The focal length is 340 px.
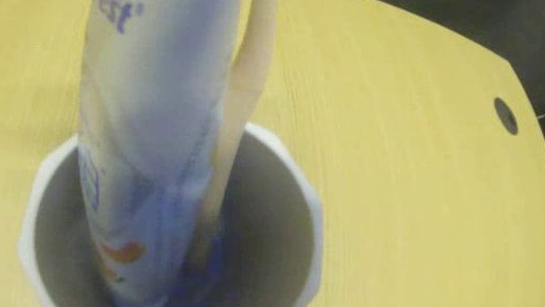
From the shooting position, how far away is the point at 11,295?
0.12 m

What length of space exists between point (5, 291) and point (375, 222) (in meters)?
0.23

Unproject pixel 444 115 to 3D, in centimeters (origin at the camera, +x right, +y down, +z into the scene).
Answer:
(17.7, -4.3, 30.6)

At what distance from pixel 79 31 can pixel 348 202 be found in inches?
9.25

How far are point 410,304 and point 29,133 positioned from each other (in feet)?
0.92

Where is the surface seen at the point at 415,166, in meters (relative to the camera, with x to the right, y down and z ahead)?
(0.118, 0.009, 0.256)

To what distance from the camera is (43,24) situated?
19.8 centimetres

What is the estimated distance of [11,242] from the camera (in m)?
0.13

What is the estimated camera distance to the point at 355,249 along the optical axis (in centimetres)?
20.4

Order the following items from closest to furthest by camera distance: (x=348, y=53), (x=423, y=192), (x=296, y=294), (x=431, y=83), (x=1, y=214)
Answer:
(x=296, y=294)
(x=1, y=214)
(x=423, y=192)
(x=348, y=53)
(x=431, y=83)

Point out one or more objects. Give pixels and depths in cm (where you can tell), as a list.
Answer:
- toothpaste tube [156, 119]
- pale toothbrush [256, 24]
- wooden desktop [407, 202]: 23.6 cm

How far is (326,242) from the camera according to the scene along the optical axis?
7.82 inches

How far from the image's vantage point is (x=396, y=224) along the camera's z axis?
0.736ft

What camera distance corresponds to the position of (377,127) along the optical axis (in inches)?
10.20

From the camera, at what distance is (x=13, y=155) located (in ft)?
0.49

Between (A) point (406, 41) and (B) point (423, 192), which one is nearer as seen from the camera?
(B) point (423, 192)

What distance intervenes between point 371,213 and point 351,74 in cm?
13.0

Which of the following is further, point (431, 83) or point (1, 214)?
point (431, 83)
